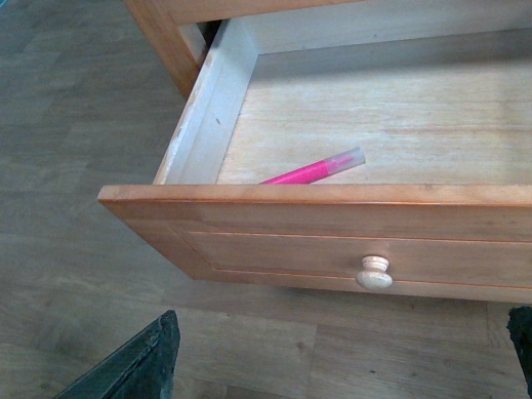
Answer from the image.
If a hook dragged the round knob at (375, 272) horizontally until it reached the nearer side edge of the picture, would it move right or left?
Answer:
right
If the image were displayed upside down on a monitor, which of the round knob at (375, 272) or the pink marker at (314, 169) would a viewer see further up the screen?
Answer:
the round knob
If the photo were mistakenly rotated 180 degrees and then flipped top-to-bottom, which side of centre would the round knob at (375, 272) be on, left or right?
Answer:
left
